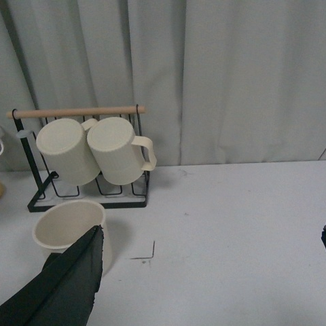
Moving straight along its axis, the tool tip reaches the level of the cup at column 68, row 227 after 228 mm.
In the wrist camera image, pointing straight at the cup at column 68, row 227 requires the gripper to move down.
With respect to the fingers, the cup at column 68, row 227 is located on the left.
